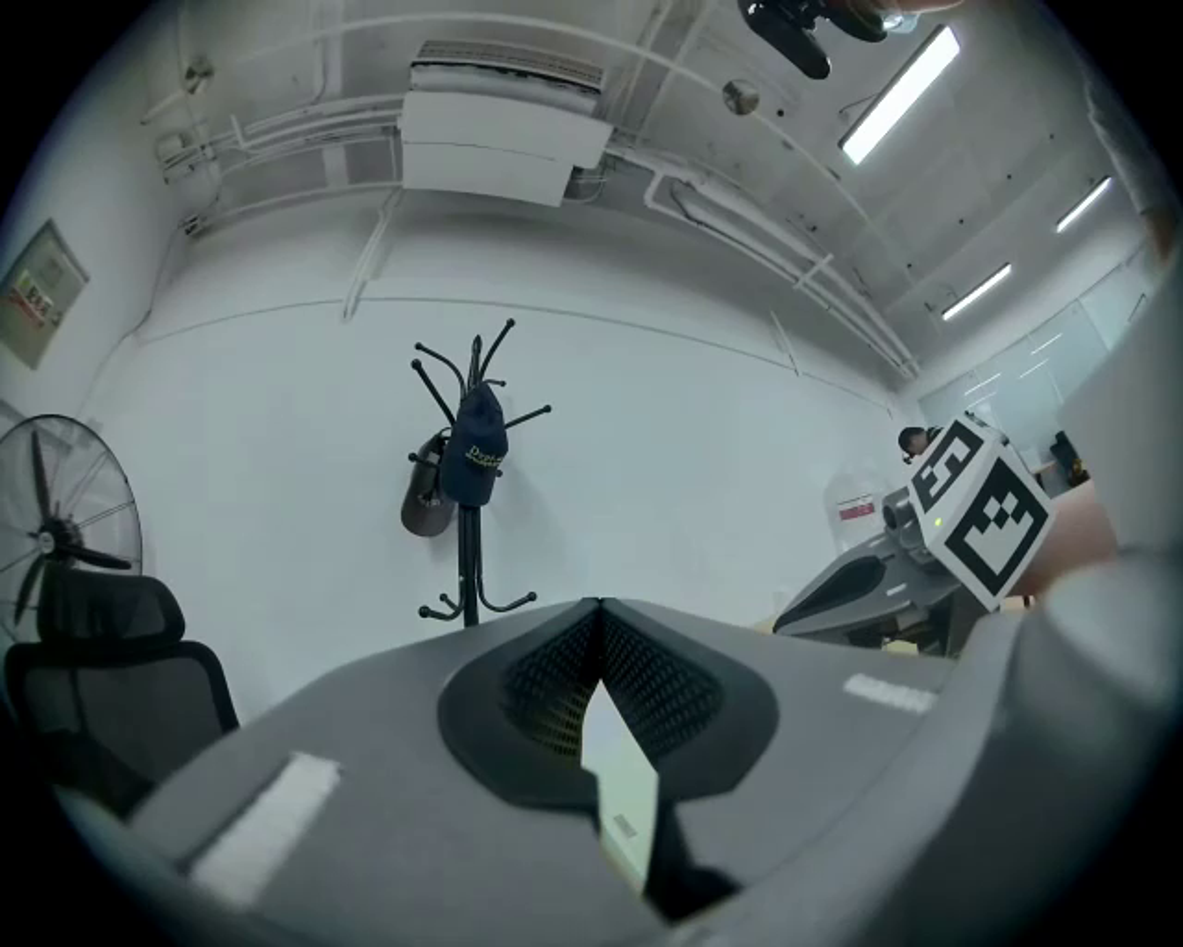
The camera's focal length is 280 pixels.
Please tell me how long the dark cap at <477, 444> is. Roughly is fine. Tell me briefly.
Looks like 232 millimeters.
